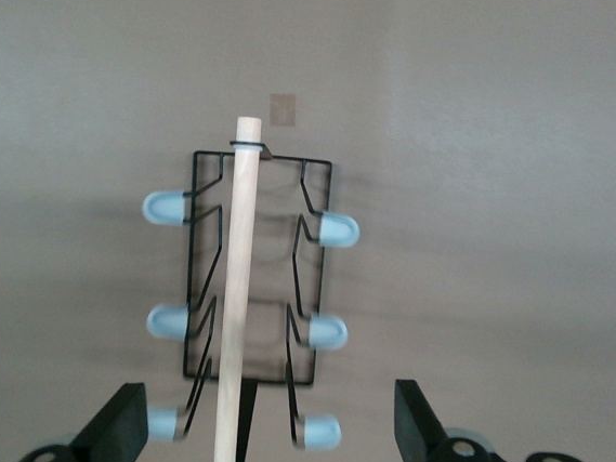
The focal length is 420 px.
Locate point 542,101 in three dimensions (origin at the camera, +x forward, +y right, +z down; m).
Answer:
(0.406, 0.226, -0.125)

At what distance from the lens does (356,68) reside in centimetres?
39.4

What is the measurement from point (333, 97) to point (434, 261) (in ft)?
0.62

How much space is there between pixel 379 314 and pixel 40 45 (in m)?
0.41

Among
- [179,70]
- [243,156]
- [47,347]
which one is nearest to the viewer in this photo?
[243,156]

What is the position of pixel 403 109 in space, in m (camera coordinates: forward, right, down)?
(0.401, 0.091, -0.116)

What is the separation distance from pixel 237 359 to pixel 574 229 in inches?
14.44

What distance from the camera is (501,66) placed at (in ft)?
1.31

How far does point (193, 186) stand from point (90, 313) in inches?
6.50

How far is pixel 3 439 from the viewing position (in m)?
0.42

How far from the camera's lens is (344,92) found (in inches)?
15.61

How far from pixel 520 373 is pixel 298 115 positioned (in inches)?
13.79

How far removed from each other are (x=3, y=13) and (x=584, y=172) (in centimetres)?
56.9

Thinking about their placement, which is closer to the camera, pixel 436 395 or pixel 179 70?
pixel 179 70

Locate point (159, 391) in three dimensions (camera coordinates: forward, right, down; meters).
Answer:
(0.425, -0.152, 0.165)

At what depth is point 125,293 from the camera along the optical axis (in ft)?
1.35

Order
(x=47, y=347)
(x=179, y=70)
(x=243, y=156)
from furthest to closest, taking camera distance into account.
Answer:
(x=47, y=347), (x=179, y=70), (x=243, y=156)

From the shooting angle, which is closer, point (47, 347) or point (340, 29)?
point (340, 29)

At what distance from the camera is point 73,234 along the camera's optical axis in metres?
0.40

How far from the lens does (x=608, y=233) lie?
1.397 ft

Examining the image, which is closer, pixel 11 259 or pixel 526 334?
pixel 11 259

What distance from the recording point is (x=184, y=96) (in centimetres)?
39.0

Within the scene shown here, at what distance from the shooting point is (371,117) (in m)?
0.40
